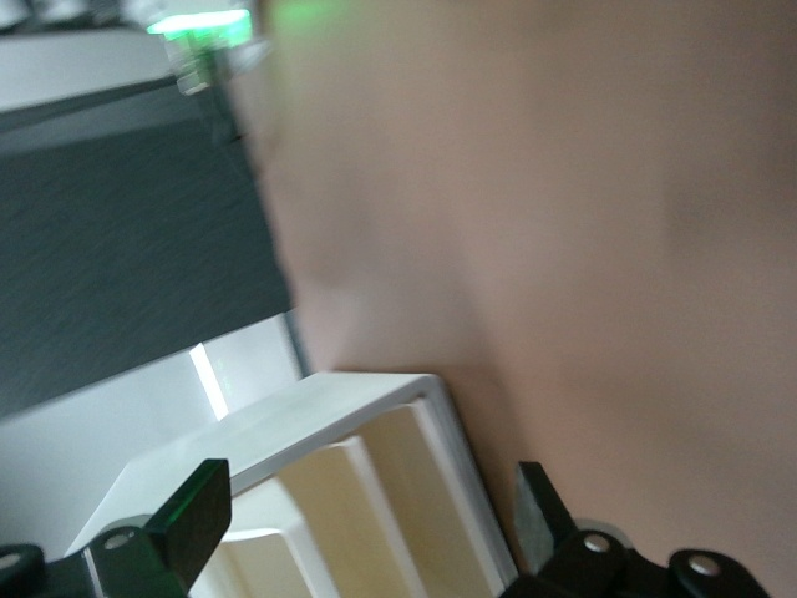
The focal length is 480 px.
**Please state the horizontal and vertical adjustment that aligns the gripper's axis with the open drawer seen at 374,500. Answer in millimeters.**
Left: 12mm, down: 105mm.

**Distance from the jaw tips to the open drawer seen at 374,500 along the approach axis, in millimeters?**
Approximately 195mm.

